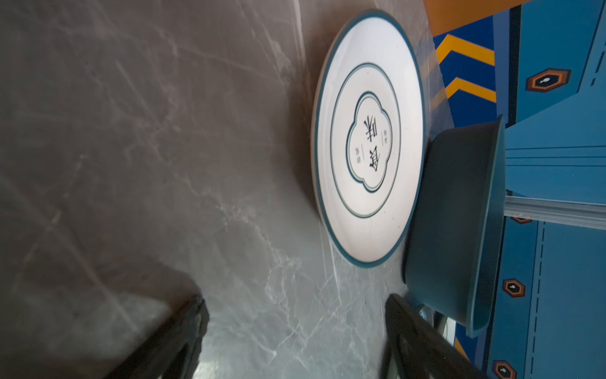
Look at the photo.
How long is a straight line from the fingertips to the dark teal plastic bin at <453, 249> in centimeters? Tell me briefly.
Answer:
Something like 21.5 centimetres.
